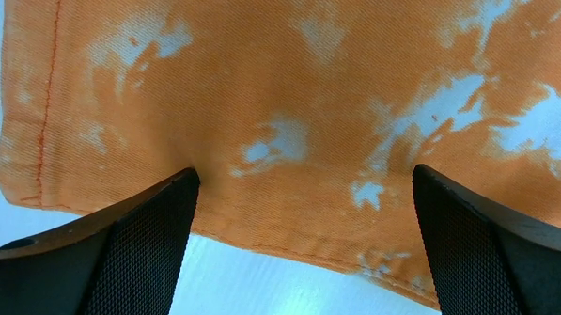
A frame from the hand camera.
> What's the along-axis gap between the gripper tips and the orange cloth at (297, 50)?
2.7 cm.
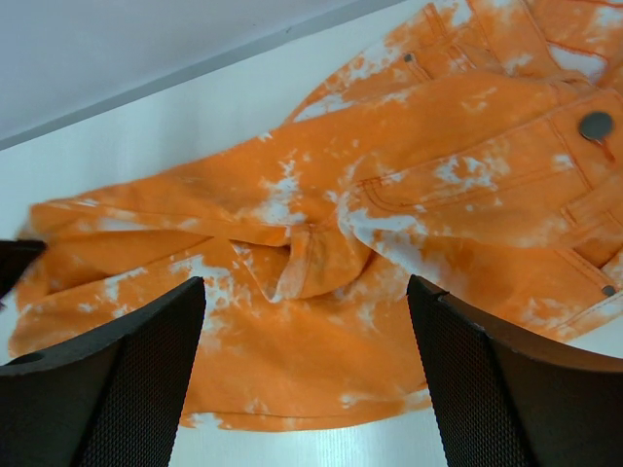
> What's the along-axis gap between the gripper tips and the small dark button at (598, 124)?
14.6 cm.
